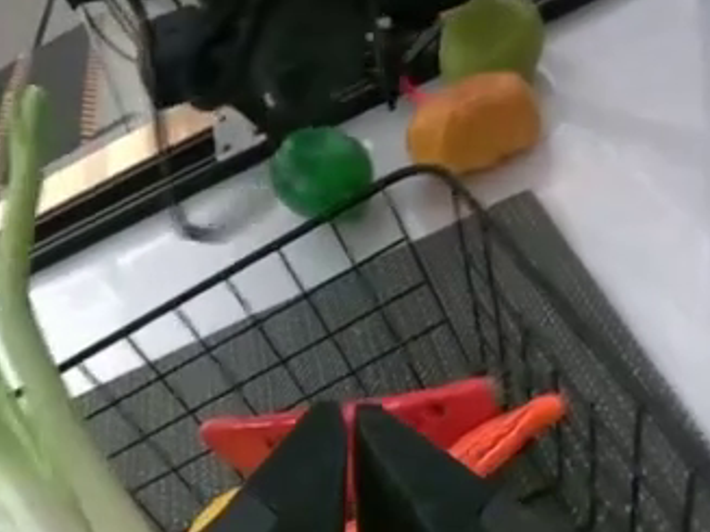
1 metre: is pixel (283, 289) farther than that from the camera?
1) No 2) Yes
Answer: 1) No
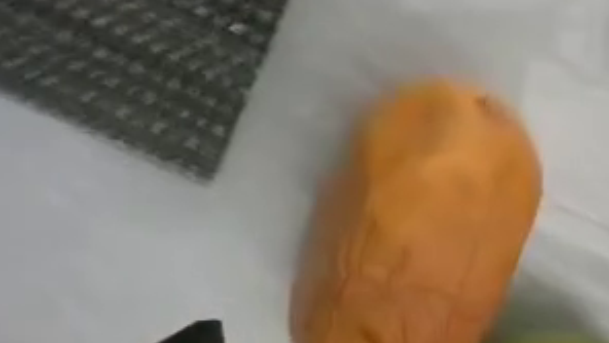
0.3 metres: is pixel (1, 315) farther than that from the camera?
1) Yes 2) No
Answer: 2) No
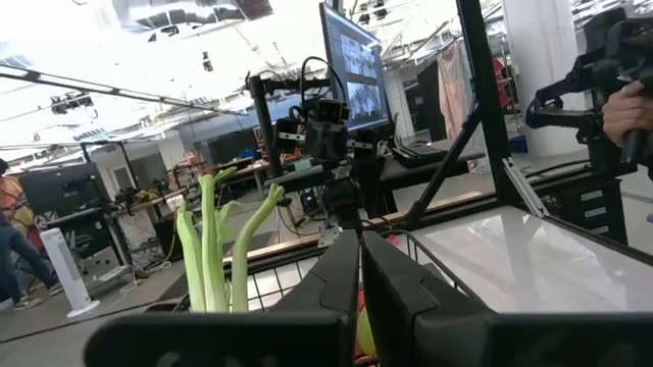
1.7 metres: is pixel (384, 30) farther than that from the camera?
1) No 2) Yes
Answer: 2) Yes
